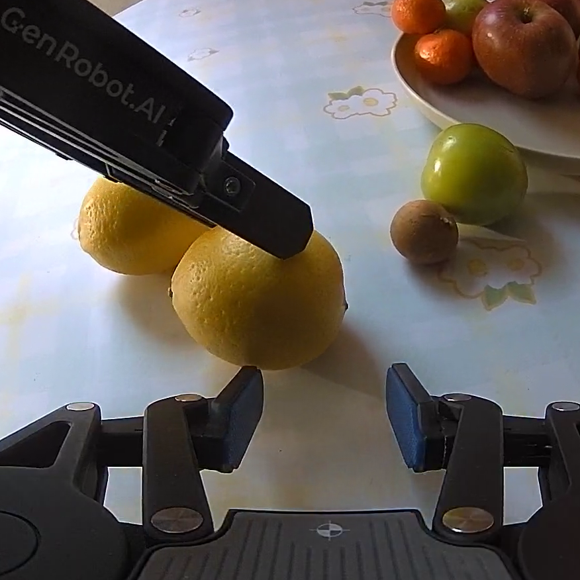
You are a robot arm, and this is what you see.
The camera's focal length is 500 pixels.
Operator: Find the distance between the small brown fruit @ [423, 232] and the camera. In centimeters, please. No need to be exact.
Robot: 20
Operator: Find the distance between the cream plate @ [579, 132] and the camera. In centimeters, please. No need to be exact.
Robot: 26
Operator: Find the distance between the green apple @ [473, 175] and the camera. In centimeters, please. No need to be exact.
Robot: 20
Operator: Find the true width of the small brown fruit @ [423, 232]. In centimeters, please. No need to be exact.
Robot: 3
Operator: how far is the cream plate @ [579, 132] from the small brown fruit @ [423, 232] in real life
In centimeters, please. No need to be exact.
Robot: 14
